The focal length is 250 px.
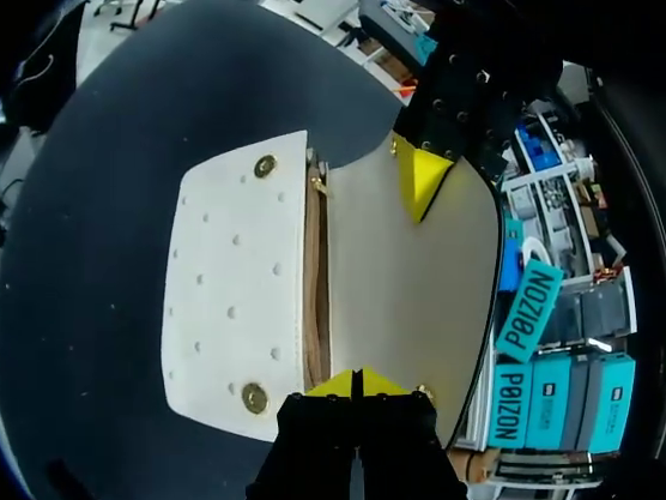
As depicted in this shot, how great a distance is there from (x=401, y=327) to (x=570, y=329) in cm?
118.6

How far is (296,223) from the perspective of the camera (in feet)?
0.503

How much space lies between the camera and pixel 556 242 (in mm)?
1743

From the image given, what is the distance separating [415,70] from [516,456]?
10.347ft

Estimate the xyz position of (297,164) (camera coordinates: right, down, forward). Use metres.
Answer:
(-0.024, -0.057, 0.164)

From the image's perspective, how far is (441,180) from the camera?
0.104 metres

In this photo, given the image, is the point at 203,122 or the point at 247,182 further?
the point at 203,122

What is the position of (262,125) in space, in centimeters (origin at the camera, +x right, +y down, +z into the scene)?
(-9.6, -16.7, 30.1)

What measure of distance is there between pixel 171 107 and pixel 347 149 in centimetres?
28.1

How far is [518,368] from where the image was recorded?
2.112 feet

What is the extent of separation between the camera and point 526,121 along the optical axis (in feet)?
7.212

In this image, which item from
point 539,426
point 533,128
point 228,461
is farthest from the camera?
point 533,128

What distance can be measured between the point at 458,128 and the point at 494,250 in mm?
53

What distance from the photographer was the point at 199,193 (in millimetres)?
194

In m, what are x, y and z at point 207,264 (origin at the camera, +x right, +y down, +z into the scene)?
(-0.092, 0.009, 0.170)

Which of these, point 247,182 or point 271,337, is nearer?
point 271,337

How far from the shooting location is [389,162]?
0.152 metres

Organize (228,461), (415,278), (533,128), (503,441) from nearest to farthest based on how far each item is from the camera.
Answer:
(415,278) → (228,461) → (503,441) → (533,128)

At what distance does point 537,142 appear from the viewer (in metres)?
2.052

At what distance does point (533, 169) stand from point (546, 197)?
384mm

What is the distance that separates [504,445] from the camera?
1.845ft

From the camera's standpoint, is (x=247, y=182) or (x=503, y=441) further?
(x=503, y=441)

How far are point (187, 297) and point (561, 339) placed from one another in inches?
50.45
